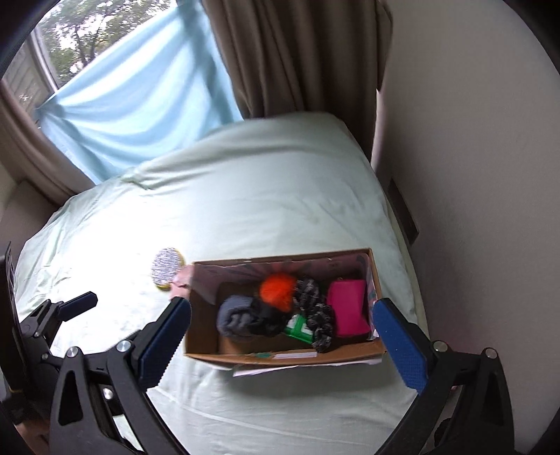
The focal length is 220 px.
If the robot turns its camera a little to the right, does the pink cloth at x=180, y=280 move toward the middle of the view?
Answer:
no
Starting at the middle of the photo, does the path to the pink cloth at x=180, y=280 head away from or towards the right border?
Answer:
away from
